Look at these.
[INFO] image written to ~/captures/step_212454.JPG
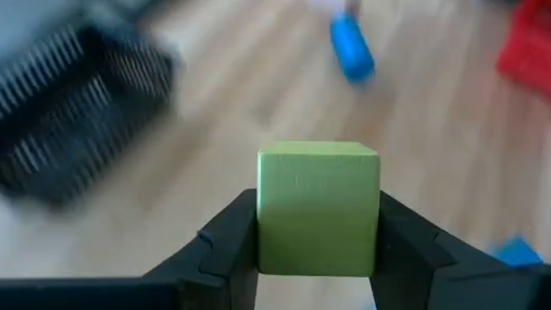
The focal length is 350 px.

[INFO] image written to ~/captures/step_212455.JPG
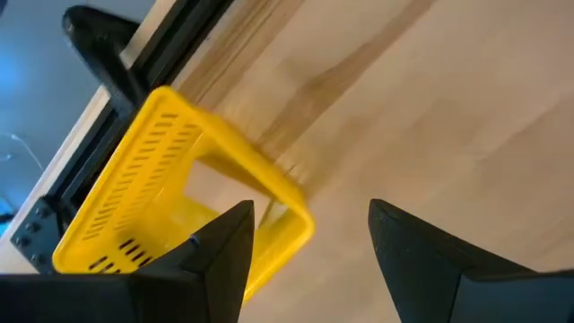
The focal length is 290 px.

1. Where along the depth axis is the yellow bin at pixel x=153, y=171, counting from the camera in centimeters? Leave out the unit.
20.6
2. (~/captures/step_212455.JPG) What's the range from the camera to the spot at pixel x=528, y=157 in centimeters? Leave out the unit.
16.7
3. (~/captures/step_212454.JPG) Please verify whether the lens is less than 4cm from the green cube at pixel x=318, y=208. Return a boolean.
False
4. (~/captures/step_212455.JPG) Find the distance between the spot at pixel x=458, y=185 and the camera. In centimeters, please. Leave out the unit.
17.9
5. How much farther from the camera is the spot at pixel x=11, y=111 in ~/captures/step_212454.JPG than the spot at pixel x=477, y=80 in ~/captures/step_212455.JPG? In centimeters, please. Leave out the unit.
10.8
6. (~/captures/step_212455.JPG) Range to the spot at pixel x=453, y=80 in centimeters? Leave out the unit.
16.9
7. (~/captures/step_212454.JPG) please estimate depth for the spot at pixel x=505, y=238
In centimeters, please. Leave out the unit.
25.9
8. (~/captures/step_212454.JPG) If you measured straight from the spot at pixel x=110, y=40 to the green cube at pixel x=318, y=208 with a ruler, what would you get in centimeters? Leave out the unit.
29.5
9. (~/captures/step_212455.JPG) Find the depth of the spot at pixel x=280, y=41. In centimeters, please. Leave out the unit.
18.9
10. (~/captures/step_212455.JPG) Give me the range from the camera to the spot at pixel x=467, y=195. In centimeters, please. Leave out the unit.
17.9
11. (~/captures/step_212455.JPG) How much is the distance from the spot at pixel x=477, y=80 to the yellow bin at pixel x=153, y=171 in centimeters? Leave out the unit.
21.6
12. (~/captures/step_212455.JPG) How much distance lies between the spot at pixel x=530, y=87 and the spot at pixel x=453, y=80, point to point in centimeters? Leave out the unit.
4.0
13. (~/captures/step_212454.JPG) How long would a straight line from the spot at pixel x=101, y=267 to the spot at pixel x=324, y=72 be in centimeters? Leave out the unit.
26.1
